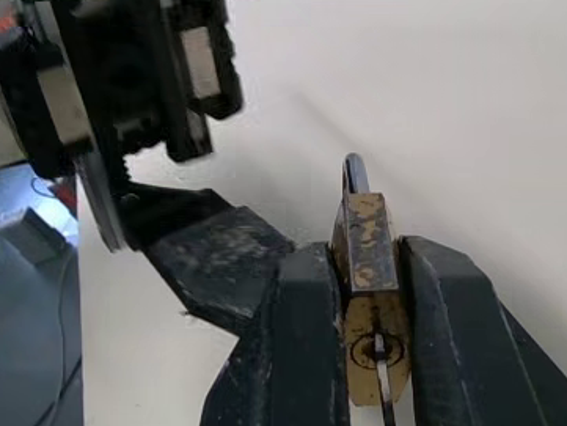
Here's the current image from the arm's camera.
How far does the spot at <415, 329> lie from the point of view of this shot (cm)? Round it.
8 cm.
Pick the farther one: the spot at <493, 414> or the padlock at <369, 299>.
The padlock at <369, 299>.
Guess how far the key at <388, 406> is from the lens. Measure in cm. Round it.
9 cm.
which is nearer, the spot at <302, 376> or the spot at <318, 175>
The spot at <302, 376>.
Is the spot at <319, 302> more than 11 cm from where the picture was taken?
No.
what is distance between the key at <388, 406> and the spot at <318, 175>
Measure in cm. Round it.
21 cm.
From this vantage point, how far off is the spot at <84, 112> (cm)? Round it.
15 cm.
